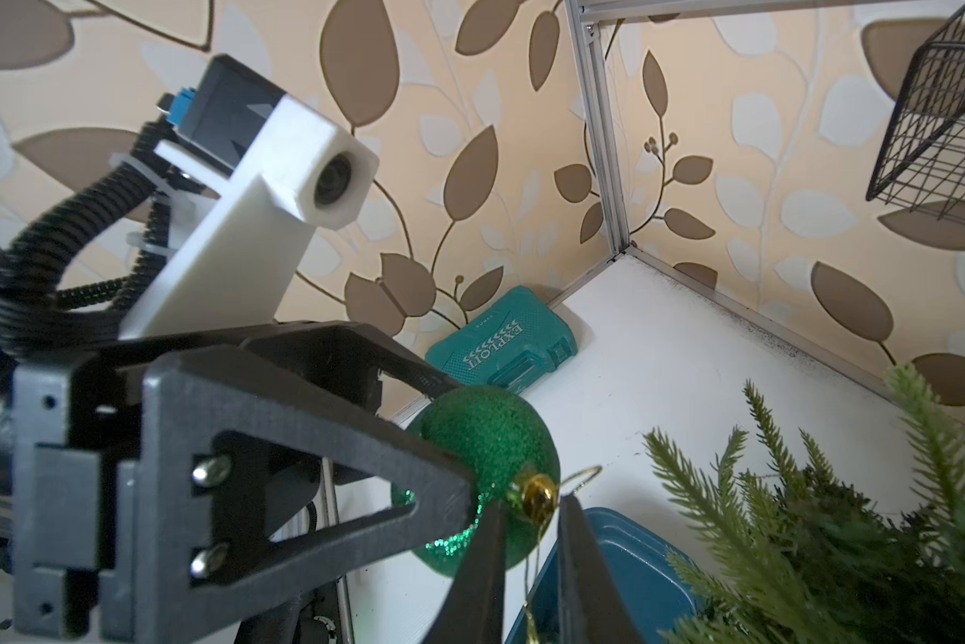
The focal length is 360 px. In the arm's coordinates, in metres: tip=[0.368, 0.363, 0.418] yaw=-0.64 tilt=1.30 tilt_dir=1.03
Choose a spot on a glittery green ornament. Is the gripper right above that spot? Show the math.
Glittery green ornament: at (489, 440)
Where the gripper would land: (533, 531)
Offset right in the image ~ -0.009 m
Offset up in the image ~ 0.020 m
Image right, in the arm's axes = (cos(yaw), sin(yaw)) = (cos(-0.64), sin(-0.64)) = (0.802, -0.597)
Image up, in the arm's axes = (-sin(yaw), cos(yaw)) = (0.597, 0.802)
Move = offset right * image right + offset up * image up = -0.009 * (0.802, -0.597) + 0.020 * (0.597, 0.802) = (0.005, 0.021) m
New position = tip + move = (0.368, 0.363) + (0.005, 0.021) = (0.373, 0.384) m
Distance to move = sqrt(0.005**2 + 0.021**2) = 0.022 m
Lined up (within 0.02 m)? 0.022 >= 0.02, so no
